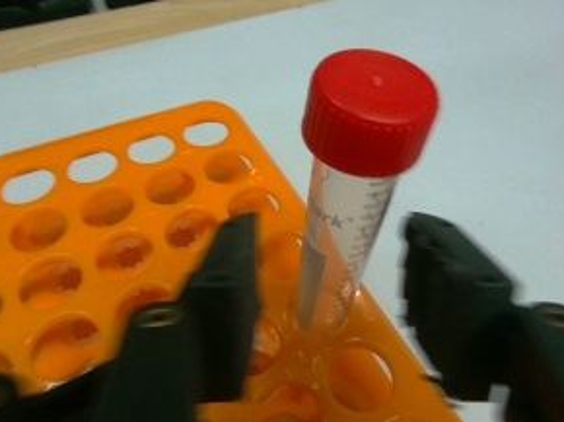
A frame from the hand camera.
Input: Let's figure out how wide the red cap is.
Output: around 1.9cm
Input: How far is the red cap from me, looking through this camera?
Output: around 6.4cm
